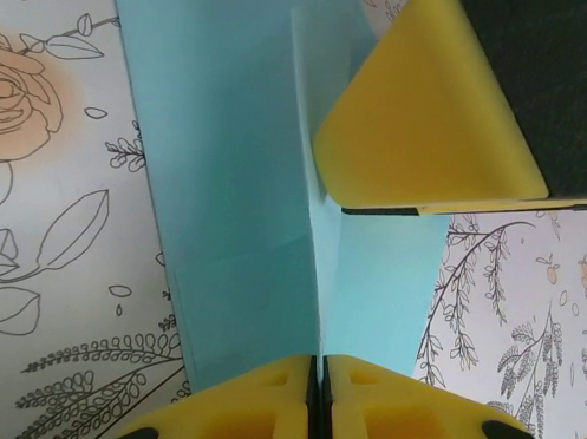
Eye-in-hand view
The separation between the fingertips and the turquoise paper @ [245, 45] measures 3.7in.
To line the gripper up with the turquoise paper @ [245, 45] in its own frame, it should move 0.8in left and 2.2in up.
